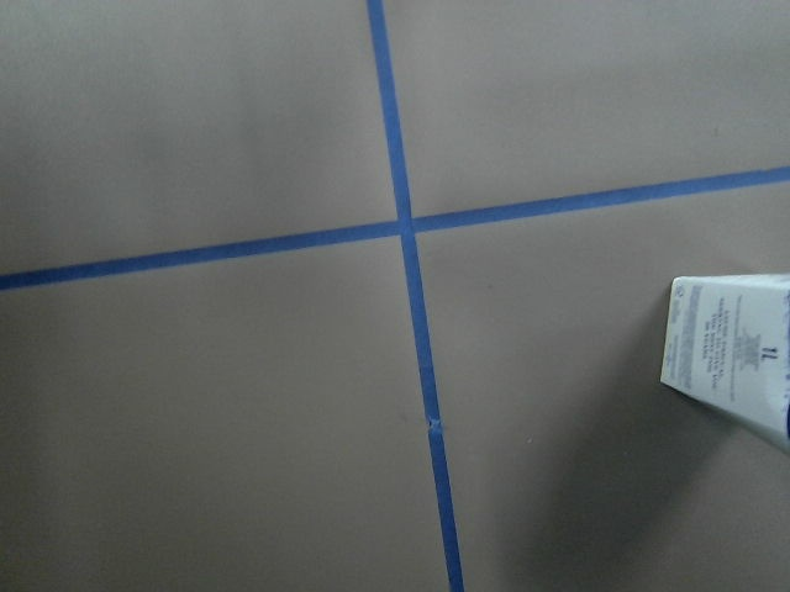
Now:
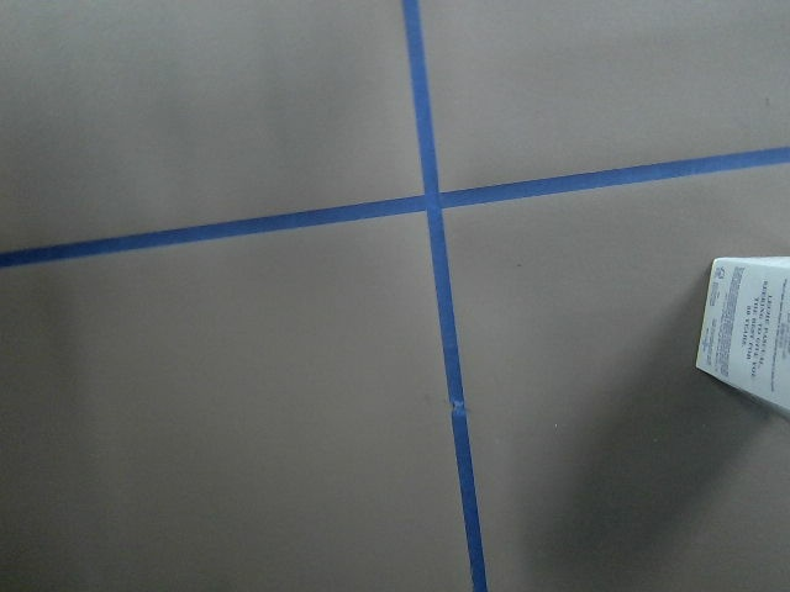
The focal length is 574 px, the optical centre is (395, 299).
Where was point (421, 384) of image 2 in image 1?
[398, 404]
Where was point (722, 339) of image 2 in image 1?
[684, 354]
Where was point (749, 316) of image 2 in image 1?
[708, 331]
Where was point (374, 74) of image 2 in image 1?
[348, 105]
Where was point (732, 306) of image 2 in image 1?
[692, 322]
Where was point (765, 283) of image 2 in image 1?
[722, 299]
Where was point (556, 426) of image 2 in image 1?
[529, 441]
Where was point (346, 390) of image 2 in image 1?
[324, 412]
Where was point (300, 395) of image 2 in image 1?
[278, 418]
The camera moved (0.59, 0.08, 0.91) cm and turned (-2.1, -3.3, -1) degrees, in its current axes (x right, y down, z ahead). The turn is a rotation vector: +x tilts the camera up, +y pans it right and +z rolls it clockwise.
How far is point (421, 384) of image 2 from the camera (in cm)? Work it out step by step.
In image 1: (398, 404)
Lens distortion: small
Corrected for the turn = (398, 404) rotated by (2.1, 3.3, 1) degrees = (429, 383)
Shift in x = 429 − 421 = 8 px, too small to triangulate
Depth by eye ≈ 36.3 cm
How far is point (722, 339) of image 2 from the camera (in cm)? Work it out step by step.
In image 1: (684, 354)
Lens distortion: small
Corrected for the turn = (684, 354) rotated by (2.1, 3.3, 1) degrees = (725, 340)
Shift in x = 725 − 722 = 3 px, too small to triangulate
Depth by eye ≈ 32.7 cm
